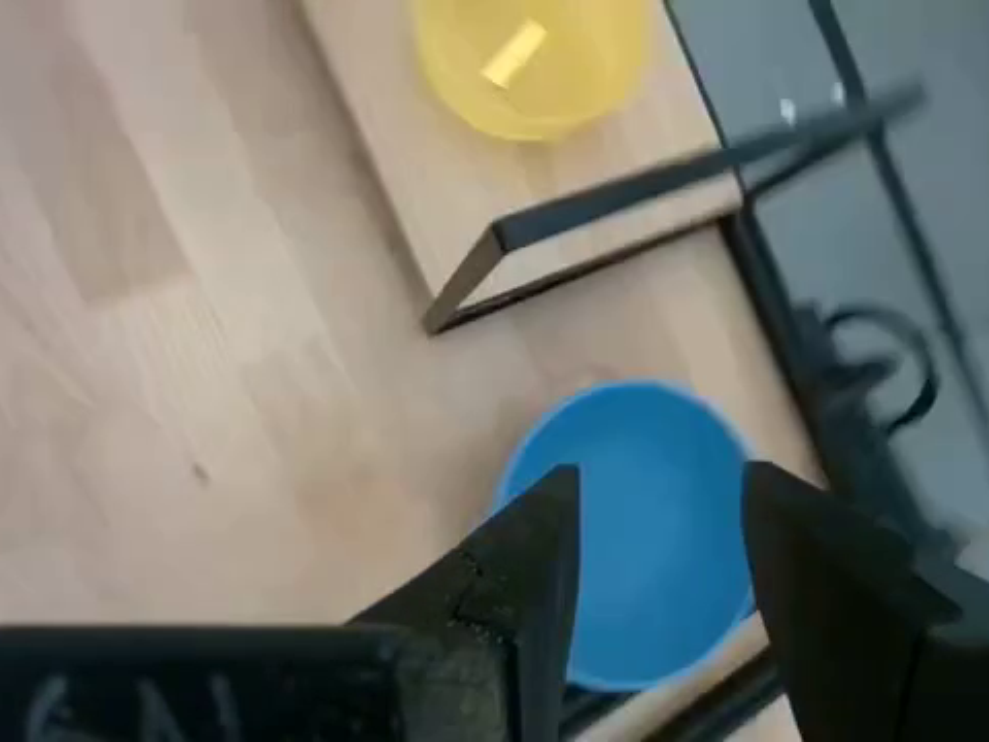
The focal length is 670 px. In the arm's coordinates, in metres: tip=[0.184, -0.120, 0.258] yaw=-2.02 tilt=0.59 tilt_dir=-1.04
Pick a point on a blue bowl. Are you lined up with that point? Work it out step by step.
Blue bowl: pixel (641, 514)
Going straight down, the gripper lands at: (437, 465)
Gap right in the picture ~ 0.112 m
Gap up in the picture ~ -0.027 m
Picture right, in the arm's axes = (cos(yaw), sin(yaw)) = (cos(-2.02), sin(-2.02)) = (-0.434, -0.901)
Picture up, in the arm's axes = (-sin(yaw), cos(yaw)) = (0.901, -0.434)
Move = gap right * picture right + gap up * picture up = 0.112 * (-0.434, -0.901) + (-0.027) * (0.901, -0.434) = (-0.073, -0.089) m
Target = tip + move = (0.184, -0.120) + (-0.073, -0.089) = (0.111, -0.209) m
Length of the move = sqrt((-0.073)**2 + (-0.089)**2) = 0.115 m
Lined up (within 0.02 m)? 0.115 >= 0.02, so no
